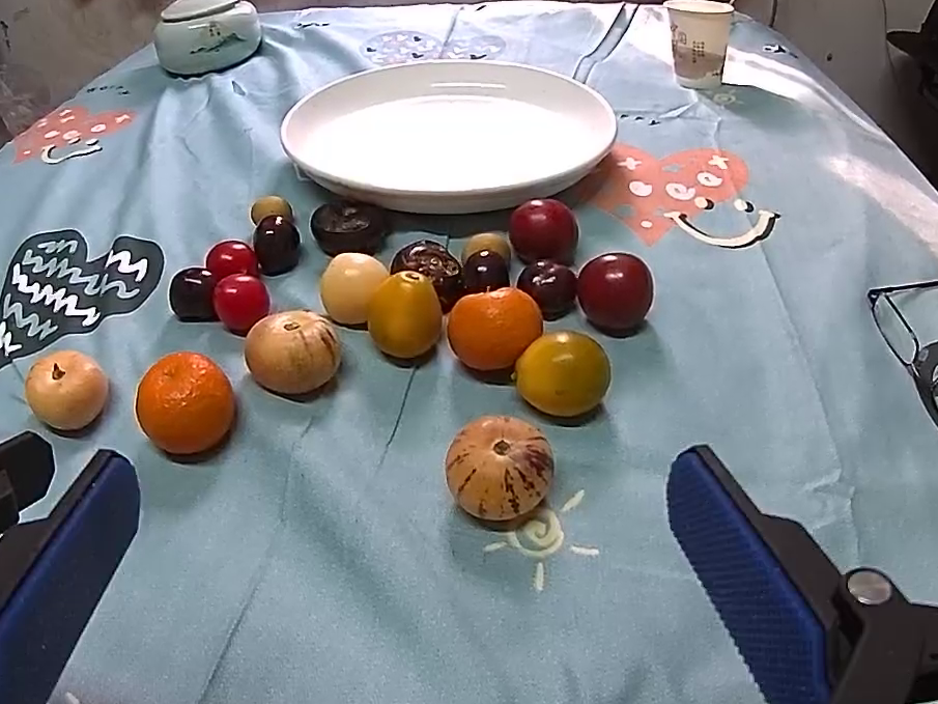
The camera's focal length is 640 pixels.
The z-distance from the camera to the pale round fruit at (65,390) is 281 mm.
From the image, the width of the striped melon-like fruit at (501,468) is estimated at 41 mm.
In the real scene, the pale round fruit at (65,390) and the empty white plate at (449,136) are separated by 351 mm, point to point.
